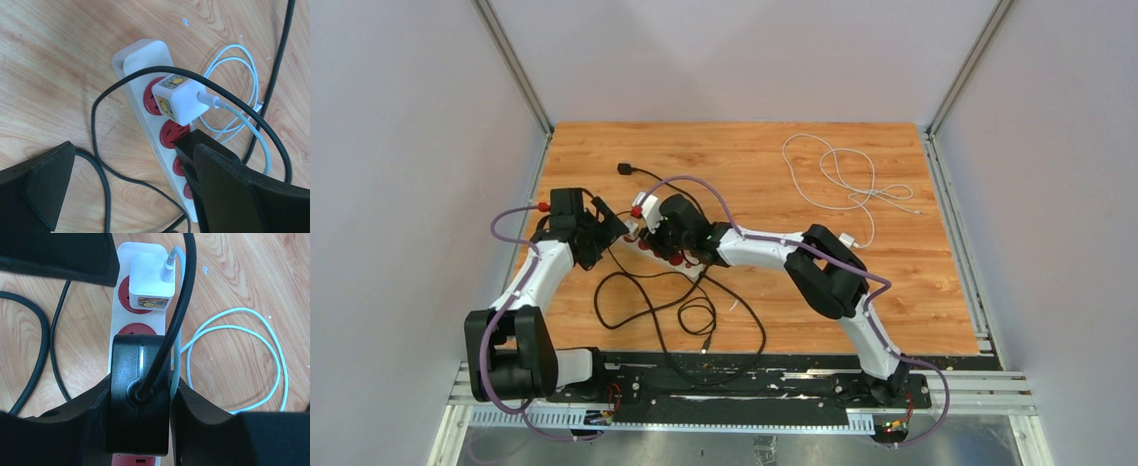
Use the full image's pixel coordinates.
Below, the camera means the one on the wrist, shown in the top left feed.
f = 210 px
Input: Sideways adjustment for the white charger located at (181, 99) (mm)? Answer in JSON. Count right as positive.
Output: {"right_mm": 35}
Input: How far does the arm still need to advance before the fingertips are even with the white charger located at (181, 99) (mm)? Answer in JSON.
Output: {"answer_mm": 33}
